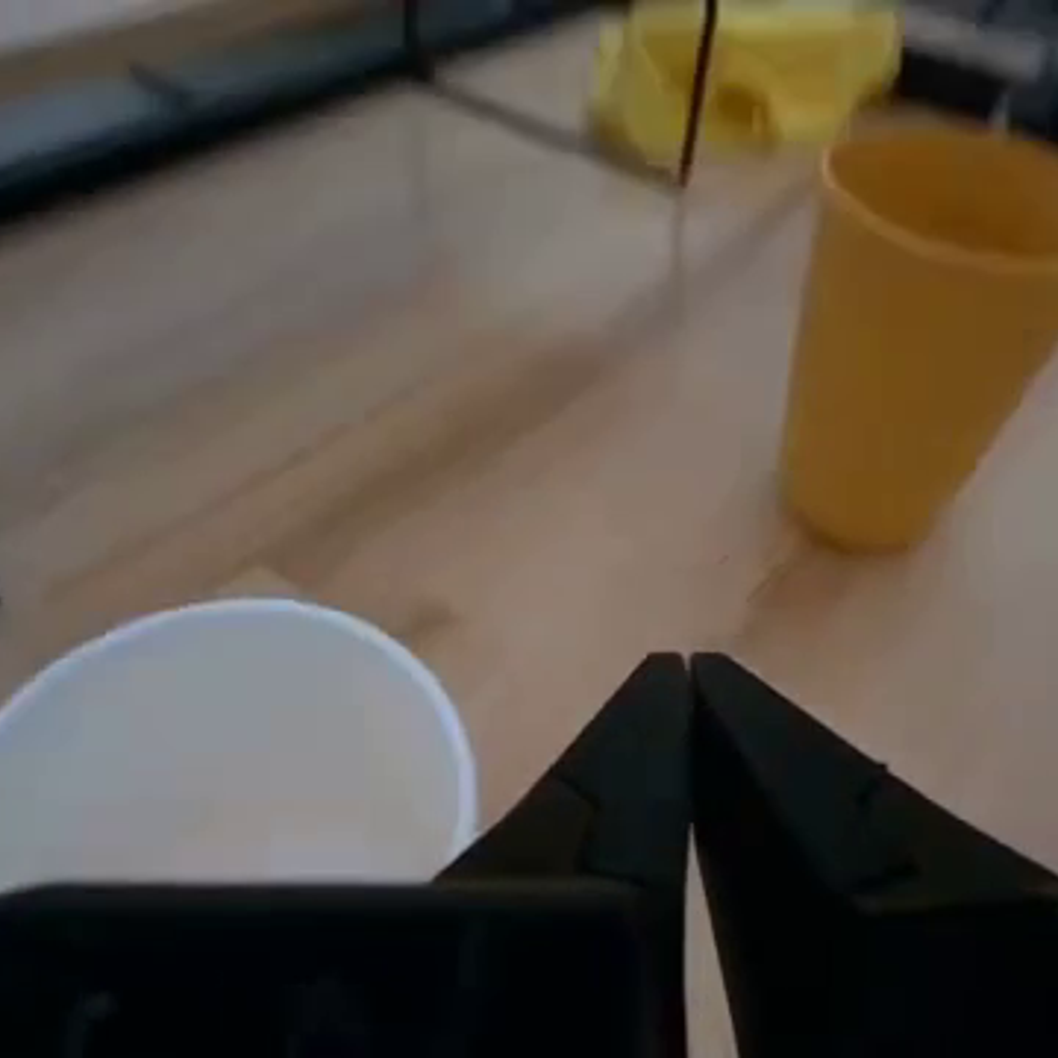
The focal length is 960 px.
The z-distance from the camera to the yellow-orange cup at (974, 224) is 0.30 meters.
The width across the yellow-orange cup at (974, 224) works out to 0.07 meters.
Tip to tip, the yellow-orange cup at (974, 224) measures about 0.13 meters.
